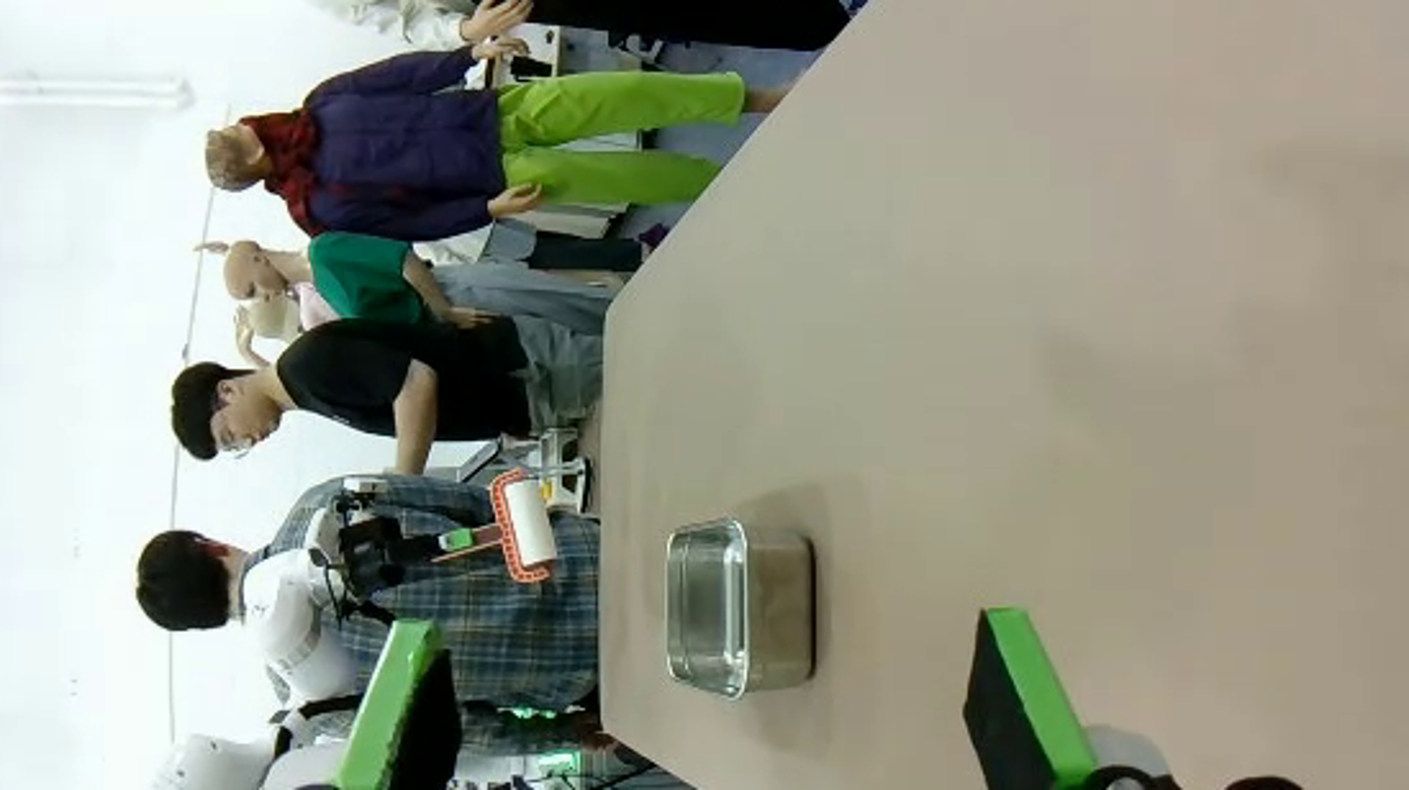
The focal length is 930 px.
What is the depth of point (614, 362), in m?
1.240
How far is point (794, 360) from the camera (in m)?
0.703
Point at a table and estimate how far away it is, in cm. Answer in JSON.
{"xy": [1133, 283], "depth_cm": 37.4}
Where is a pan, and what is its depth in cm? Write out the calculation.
Position in the image: (740, 606)
Edges: (740, 521), (740, 698)
Size in pixels = 698 − 521 = 177 px
Real size ≈ 12.0 cm
Depth = focal length × real size ÷ size in pixels = 930 × 12.0 ÷ 177 = 63.1 cm
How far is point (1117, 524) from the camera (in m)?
0.374
